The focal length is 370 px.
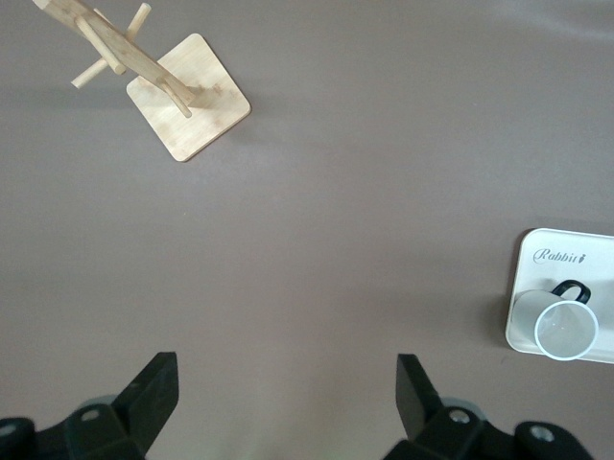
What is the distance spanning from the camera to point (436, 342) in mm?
662

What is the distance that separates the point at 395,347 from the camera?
0.666 m

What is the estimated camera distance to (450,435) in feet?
0.317

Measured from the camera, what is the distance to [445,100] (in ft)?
2.041

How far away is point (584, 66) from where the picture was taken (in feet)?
1.999

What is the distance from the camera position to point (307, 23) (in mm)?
618

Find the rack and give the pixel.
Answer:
(187,101)

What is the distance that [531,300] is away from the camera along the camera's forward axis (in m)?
0.613

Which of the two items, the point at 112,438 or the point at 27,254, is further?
the point at 27,254

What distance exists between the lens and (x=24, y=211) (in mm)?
666

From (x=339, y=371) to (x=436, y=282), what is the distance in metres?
0.238

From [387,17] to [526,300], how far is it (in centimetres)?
52.9

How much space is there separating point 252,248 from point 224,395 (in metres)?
0.281

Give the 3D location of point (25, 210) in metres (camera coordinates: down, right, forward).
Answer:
(-0.043, -0.514, 0.666)

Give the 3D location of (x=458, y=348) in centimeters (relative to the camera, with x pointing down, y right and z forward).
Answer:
(20.5, 26.5, 66.2)

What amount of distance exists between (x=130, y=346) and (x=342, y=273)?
41.4 cm

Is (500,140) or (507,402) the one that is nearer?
(500,140)

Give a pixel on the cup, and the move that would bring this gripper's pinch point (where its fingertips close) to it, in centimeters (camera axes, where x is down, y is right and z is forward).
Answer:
(566, 328), offset (9.8, 44.4, 45.8)

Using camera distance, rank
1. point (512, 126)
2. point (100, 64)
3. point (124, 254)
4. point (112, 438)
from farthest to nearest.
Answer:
point (124, 254) > point (512, 126) > point (100, 64) > point (112, 438)
